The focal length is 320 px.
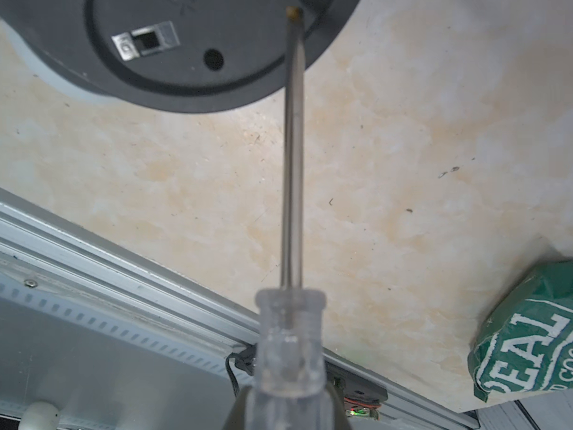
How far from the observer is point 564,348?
0.837 feet

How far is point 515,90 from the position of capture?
15.5 centimetres

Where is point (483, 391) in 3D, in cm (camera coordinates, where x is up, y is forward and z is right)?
(-16.5, 32.6, 19.9)

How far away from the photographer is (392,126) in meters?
0.17

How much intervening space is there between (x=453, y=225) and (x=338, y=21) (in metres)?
0.17

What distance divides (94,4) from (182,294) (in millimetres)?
241

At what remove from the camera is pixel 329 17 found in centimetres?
9.6

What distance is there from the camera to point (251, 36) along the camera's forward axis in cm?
10.0

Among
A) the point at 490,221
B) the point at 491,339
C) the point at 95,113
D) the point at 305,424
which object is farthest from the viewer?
the point at 491,339

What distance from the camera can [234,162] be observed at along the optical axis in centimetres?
19.3

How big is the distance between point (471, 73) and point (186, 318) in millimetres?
296

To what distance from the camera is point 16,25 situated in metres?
0.09

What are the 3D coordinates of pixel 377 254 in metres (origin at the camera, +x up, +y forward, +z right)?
(-0.028, 0.246, 0.070)

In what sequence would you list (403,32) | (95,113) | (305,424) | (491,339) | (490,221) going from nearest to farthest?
1. (305,424)
2. (403,32)
3. (95,113)
4. (490,221)
5. (491,339)

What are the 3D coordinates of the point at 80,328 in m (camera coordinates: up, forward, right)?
(-0.108, 0.330, -0.213)

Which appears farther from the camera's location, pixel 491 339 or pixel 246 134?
pixel 491 339

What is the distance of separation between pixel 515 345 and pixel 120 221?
1.080 feet

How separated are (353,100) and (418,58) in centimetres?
3.4

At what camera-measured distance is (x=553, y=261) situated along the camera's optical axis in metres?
0.24

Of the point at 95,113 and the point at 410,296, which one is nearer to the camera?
the point at 95,113

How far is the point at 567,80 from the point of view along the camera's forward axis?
0.493ft

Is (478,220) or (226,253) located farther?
(226,253)

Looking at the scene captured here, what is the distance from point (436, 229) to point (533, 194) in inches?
2.32
